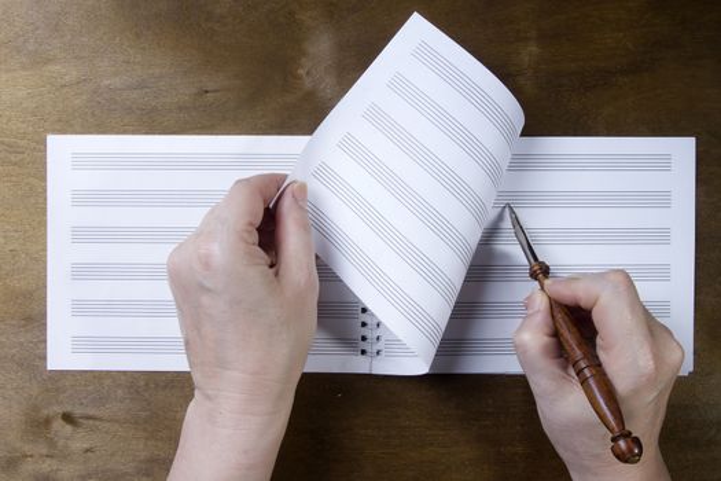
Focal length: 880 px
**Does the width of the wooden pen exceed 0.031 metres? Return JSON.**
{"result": false}

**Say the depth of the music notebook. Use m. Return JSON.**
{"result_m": 0.550}

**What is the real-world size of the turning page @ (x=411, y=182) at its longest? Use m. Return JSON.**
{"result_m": 0.216}

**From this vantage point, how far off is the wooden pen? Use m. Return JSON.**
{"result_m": 0.494}

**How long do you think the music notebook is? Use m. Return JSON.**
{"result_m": 0.430}

